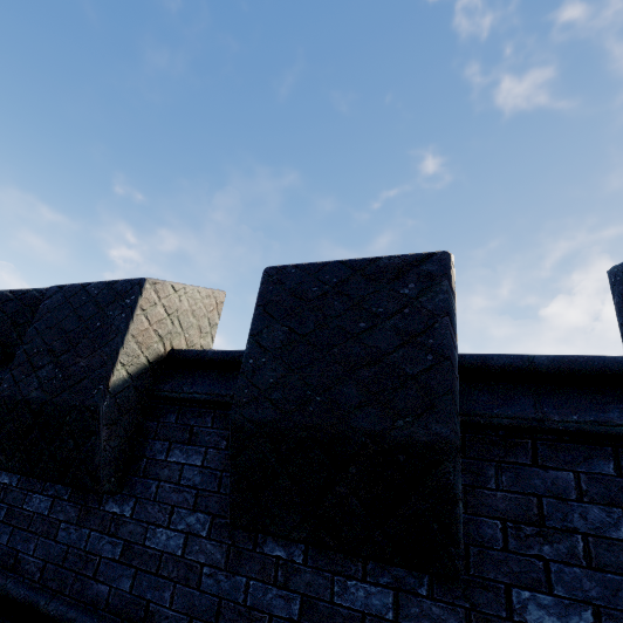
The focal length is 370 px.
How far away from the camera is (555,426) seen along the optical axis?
7.18 ft

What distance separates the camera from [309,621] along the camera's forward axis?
221 centimetres

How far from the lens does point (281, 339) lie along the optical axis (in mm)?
2534

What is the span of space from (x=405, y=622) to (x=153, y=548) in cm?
180

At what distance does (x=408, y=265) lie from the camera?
247 cm

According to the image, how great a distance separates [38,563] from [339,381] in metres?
3.04

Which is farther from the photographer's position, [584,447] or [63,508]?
[63,508]

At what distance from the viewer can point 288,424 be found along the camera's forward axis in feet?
7.40

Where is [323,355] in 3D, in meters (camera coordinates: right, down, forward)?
(0.07, 0.28, 2.37)

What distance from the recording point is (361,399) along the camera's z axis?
217cm

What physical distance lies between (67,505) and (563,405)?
387 cm

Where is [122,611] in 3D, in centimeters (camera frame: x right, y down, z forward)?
(-135, 215, 258)

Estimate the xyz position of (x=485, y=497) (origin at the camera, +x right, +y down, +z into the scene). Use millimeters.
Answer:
(997, 1074, 2217)

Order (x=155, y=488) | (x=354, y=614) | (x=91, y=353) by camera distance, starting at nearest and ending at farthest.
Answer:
(x=354, y=614) < (x=155, y=488) < (x=91, y=353)

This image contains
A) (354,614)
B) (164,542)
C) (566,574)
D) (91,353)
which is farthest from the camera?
(91,353)

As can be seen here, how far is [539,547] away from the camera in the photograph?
205 centimetres

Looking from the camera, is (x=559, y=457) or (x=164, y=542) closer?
(x=559, y=457)

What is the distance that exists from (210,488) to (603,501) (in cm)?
243

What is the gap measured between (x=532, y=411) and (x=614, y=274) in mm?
1587

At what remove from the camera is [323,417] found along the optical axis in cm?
219

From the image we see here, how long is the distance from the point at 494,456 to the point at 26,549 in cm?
381

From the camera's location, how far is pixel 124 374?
10.0 ft

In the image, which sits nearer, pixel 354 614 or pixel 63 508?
pixel 354 614
